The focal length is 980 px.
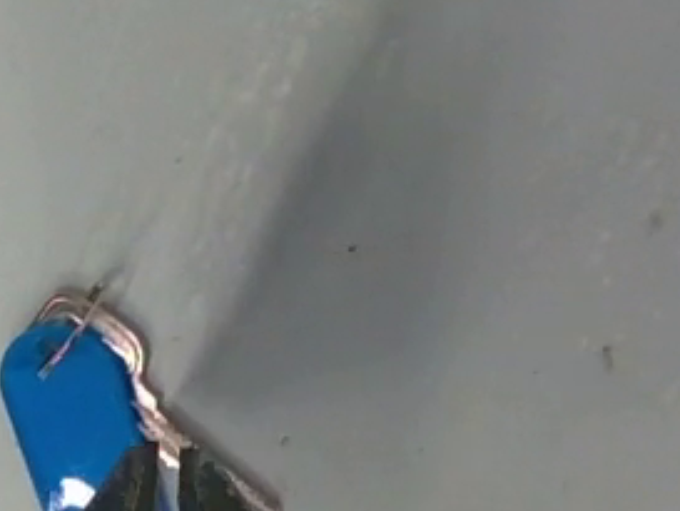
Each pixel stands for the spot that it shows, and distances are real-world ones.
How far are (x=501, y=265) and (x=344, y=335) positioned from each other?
0.03 metres

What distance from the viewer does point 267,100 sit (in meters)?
0.15

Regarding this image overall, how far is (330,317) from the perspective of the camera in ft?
0.50

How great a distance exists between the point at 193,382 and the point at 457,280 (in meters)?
0.04

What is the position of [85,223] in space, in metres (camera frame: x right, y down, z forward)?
(-0.041, -0.005, 0.154)

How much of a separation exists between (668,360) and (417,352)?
0.04m

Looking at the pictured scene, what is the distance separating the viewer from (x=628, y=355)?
0.15 m

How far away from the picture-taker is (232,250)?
6.00 inches

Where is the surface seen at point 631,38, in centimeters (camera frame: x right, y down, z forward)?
(3.8, -2.8, 14.1)

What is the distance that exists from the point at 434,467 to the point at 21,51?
9.2cm

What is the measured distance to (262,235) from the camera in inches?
5.97

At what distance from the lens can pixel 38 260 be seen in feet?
0.51

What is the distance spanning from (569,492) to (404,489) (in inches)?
0.98

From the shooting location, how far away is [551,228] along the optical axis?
0.483 feet

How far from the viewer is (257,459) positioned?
0.16m

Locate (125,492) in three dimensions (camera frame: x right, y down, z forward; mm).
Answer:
(-27, 30, 120)

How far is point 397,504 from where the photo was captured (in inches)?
6.25
